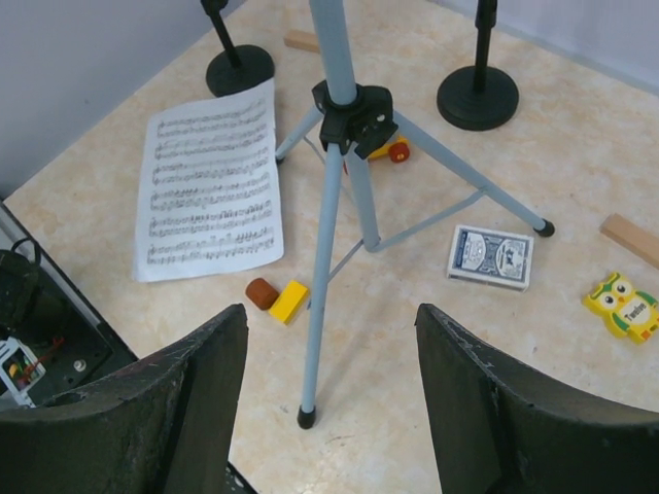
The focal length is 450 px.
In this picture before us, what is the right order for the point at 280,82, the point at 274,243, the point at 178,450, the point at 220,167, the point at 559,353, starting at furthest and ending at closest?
the point at 280,82, the point at 220,167, the point at 274,243, the point at 559,353, the point at 178,450

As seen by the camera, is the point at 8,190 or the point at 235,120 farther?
the point at 8,190

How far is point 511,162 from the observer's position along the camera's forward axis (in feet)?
1.900

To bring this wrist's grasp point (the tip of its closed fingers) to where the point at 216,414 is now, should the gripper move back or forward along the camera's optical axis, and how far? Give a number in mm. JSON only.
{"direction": "back", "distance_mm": 38}

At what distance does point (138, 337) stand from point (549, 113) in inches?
24.33

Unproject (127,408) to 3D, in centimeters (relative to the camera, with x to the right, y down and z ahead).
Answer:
(-3.1, 2.4, 6.8)

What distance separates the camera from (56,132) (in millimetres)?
760

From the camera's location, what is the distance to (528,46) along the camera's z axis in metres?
0.661

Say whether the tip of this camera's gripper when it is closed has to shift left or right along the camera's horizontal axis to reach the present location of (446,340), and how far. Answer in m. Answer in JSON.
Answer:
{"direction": "right", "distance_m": 0.028}

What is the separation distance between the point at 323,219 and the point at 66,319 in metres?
0.405

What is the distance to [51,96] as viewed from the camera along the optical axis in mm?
722

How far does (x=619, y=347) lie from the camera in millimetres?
459

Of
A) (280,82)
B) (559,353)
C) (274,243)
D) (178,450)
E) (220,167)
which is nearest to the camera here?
(178,450)

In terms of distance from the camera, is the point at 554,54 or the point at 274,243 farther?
the point at 554,54

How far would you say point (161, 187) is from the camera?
636mm

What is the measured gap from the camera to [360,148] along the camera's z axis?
0.315 m

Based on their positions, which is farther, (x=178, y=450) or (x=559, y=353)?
(x=559, y=353)

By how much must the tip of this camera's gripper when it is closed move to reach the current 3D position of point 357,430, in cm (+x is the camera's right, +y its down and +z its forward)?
(2.9, 17.3, 31.9)

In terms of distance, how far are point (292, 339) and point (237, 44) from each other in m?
0.530

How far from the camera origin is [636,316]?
45.2 centimetres

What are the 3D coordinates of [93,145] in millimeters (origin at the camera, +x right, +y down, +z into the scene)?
(-377, -162, 719)

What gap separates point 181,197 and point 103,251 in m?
0.132

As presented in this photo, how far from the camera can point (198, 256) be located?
589mm

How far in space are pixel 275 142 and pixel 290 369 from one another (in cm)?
33.0

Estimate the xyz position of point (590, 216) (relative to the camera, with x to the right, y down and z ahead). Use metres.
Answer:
(0.317, -0.037, 0.528)

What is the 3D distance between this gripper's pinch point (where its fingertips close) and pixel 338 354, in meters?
0.372

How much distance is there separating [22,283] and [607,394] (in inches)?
24.57
